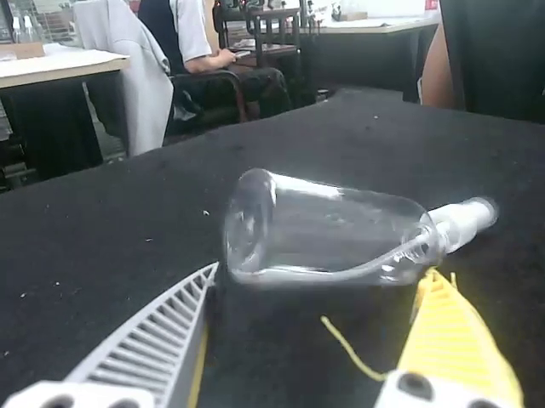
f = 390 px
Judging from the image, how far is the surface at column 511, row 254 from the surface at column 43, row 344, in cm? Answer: Approx. 24.5 cm
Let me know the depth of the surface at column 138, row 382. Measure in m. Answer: Approx. 0.080 m
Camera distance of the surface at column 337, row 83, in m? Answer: Approx. 2.056 m
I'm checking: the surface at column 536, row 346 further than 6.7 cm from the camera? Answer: Yes
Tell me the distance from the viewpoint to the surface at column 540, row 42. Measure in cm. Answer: Approx. 50.1 cm
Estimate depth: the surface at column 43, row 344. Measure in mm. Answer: Approx. 184 mm
